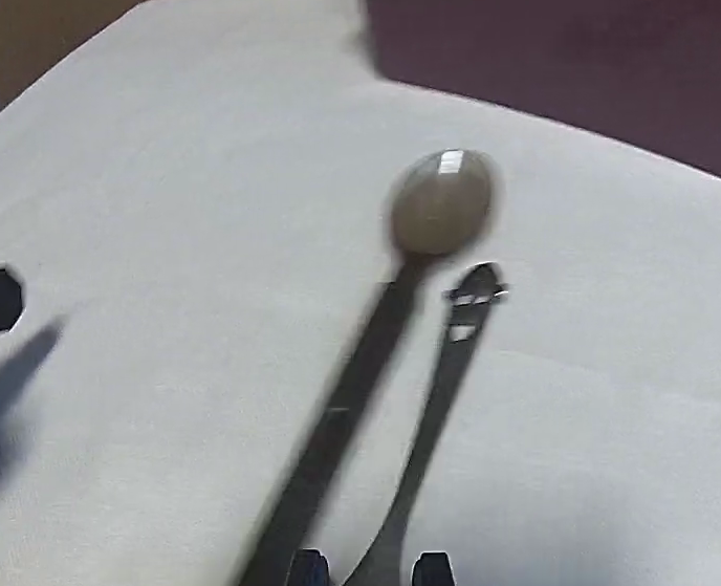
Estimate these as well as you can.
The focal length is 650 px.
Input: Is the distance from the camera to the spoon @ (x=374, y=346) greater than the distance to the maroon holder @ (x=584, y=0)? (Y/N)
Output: N
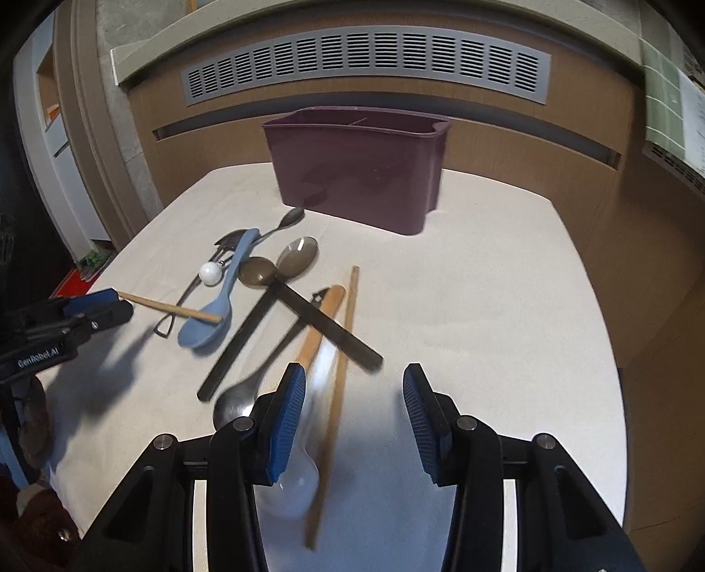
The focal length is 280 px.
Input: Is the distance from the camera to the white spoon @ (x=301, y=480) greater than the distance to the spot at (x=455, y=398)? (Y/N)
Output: N
